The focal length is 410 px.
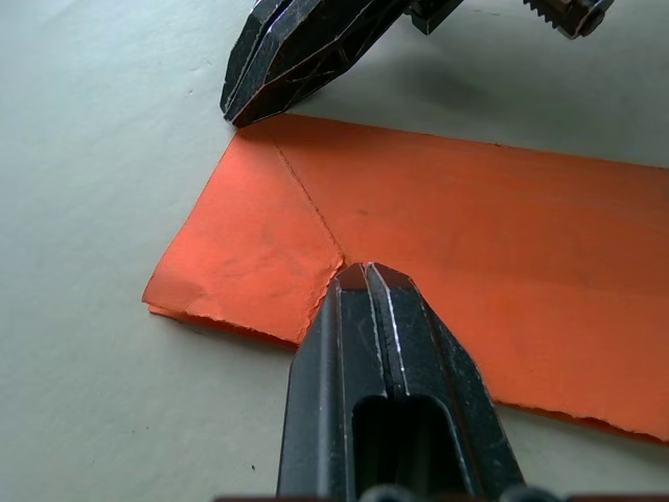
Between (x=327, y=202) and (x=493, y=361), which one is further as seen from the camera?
(x=327, y=202)

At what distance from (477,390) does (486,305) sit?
39mm

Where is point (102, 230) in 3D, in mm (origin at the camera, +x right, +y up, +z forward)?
(-65, 5, 114)

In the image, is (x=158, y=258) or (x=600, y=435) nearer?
(x=600, y=435)

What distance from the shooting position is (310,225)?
109 millimetres

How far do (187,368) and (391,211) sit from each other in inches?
2.54

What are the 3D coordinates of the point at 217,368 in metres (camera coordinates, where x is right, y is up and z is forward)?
(-0.027, -0.027, 0.094)

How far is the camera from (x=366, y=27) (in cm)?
11.9

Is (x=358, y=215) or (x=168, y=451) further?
(x=358, y=215)

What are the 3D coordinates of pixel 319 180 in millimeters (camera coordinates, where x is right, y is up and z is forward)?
(-5, 20, 118)

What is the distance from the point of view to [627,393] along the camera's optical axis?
0.09 m

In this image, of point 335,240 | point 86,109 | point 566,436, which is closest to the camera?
point 566,436

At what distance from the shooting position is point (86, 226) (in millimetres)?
115

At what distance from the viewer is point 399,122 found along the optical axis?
130mm

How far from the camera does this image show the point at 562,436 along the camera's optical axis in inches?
3.27

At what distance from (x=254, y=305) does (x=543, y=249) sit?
7.4cm

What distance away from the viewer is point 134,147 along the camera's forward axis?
12.8cm

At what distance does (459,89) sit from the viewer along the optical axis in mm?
136

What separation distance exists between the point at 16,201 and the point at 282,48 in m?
0.09

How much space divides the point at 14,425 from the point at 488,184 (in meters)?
0.13

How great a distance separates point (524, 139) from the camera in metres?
0.12

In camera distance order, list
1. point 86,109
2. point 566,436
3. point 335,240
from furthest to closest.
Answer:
1. point 86,109
2. point 335,240
3. point 566,436

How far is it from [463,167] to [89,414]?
114 mm
